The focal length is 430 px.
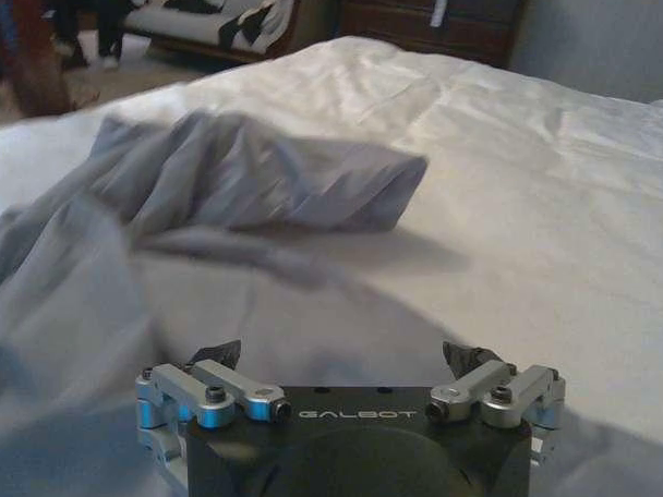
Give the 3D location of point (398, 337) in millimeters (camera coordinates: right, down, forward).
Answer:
(45, 59, 285)

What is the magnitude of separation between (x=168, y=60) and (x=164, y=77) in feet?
2.022

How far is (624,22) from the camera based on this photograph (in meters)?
2.738

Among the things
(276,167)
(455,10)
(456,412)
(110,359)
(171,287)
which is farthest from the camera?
(455,10)

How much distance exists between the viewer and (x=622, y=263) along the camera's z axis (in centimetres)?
48.6

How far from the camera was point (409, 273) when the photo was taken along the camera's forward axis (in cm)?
43.6

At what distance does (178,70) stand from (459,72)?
2.847 m

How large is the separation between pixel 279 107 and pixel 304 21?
2491 mm

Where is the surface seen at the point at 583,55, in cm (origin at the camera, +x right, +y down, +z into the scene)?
(169.3, -130.0, 288.9)

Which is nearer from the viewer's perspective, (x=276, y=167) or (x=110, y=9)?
(x=276, y=167)

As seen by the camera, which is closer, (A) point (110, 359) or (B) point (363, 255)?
(A) point (110, 359)

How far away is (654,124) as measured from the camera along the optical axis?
3.525 ft

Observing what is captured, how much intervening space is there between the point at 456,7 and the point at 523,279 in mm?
2722

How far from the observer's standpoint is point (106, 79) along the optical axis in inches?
119.44

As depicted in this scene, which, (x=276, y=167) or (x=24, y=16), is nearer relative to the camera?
(x=276, y=167)

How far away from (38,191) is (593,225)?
67.2cm

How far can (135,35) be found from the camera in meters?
3.356

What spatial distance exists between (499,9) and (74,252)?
291.3 cm

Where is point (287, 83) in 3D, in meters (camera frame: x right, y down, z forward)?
(-0.102, -0.381, 0.984)

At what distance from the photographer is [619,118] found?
1.096 metres

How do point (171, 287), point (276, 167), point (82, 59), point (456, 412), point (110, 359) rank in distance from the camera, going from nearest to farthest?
point (456, 412), point (110, 359), point (171, 287), point (276, 167), point (82, 59)

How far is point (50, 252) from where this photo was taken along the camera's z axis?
0.295 m

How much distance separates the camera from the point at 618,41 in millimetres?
2791
